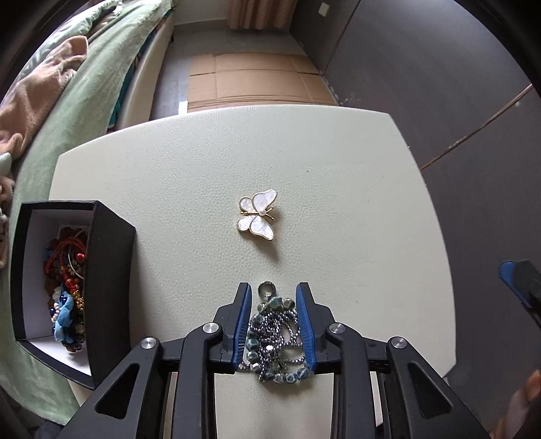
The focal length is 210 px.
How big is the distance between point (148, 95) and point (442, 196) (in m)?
0.98

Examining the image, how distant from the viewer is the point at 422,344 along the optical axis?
0.15 meters

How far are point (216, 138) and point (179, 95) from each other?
32.10 inches

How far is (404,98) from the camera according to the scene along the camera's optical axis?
18.23 inches

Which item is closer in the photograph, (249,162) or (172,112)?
(249,162)

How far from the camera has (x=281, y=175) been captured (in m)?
0.17

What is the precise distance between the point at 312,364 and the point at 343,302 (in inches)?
3.99

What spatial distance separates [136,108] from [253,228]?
0.56 m

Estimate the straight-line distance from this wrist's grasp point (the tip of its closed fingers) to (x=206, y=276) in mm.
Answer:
49

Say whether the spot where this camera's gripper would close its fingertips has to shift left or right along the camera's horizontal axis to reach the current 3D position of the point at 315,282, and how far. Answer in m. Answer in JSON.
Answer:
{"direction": "right", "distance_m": 0.034}

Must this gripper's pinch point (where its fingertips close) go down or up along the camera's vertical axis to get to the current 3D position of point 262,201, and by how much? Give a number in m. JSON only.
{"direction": "up", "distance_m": 0.060}

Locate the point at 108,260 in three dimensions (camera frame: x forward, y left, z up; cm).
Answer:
(9.9, 10.2, -1.6)

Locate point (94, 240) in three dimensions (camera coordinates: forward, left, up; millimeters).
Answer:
(84, 98, -3)

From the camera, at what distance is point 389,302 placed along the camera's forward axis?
16.2cm

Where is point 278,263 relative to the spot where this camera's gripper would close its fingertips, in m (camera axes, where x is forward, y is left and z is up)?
(0.024, -0.005, 0.013)

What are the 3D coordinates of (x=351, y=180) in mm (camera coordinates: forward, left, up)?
(183, -75, 51)

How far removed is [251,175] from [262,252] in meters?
0.06

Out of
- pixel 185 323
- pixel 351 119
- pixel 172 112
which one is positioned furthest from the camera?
pixel 172 112

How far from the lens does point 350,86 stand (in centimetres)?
69.0

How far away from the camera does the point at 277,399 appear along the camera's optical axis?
12.8 cm

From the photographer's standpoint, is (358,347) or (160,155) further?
(160,155)

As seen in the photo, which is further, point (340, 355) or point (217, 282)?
point (217, 282)

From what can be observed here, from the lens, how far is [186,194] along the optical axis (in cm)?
15.5

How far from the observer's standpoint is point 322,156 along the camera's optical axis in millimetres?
184

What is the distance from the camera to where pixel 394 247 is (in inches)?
6.88

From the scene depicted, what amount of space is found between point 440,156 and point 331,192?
521 millimetres

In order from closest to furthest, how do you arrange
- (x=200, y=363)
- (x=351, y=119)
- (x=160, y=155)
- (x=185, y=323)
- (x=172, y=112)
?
1. (x=200, y=363)
2. (x=185, y=323)
3. (x=160, y=155)
4. (x=351, y=119)
5. (x=172, y=112)
